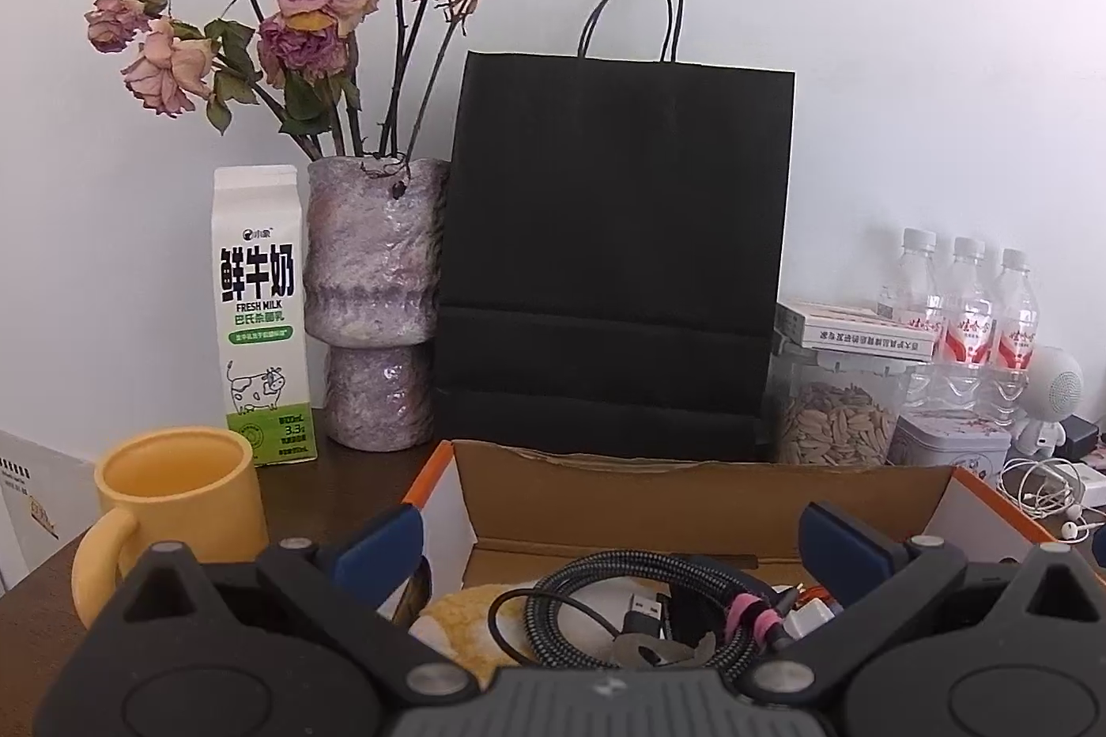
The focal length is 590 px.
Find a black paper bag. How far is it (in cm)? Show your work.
Location: (613, 227)
Endpoints: (446, 215), (779, 248)
Apparent size = sqrt((779 - 446)^2 + (248 - 215)^2) = 335 px
Real size: about 24.7 cm
Depth = focal length * real size / apparent size = 590 * 24.7 / 335 = 43.5 cm
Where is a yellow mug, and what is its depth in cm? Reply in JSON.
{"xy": [190, 498], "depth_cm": 21.4}
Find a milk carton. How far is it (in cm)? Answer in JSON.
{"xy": [257, 220], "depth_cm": 36.4}
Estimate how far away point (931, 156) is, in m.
0.502
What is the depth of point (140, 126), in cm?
49.1
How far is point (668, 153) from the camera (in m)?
0.408
